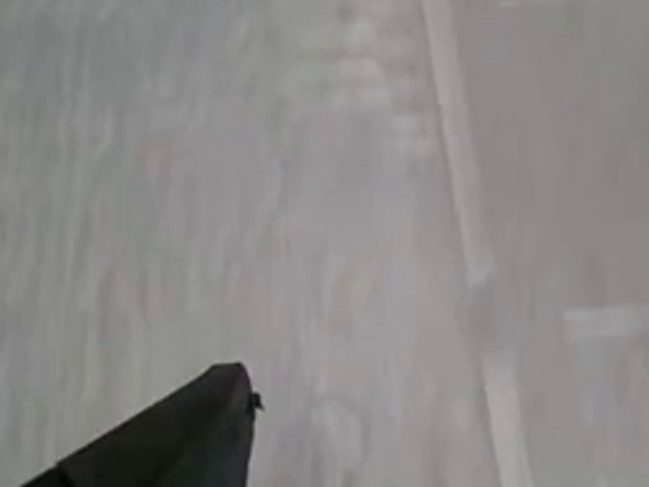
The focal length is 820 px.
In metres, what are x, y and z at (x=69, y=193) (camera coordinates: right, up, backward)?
(-0.070, 0.014, -0.234)

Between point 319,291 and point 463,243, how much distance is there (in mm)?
43

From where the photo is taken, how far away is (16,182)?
234mm

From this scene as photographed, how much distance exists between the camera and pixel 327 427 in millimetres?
211

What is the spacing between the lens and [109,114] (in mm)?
242

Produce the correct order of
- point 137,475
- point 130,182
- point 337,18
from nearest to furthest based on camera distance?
point 137,475
point 130,182
point 337,18

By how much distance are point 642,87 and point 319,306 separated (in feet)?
0.398

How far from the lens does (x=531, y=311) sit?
222 millimetres

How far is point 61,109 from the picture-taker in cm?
24.3

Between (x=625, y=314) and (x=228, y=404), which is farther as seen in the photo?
(x=625, y=314)

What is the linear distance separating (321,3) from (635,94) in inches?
3.94

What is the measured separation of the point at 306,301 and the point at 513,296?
0.186 feet

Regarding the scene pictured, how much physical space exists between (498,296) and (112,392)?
0.105m

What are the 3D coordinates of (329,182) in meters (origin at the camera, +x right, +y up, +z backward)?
(0.002, 0.017, -0.236)

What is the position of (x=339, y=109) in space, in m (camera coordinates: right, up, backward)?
(0.005, 0.039, -0.244)

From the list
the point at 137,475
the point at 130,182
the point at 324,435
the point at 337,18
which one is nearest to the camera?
the point at 137,475

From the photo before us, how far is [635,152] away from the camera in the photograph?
240mm

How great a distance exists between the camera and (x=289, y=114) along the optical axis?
0.798 feet

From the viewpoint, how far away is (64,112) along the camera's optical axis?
243 mm

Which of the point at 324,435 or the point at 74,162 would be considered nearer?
the point at 324,435

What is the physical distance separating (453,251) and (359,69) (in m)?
0.063

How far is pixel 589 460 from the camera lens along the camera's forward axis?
0.681 feet

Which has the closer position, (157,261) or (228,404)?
(228,404)
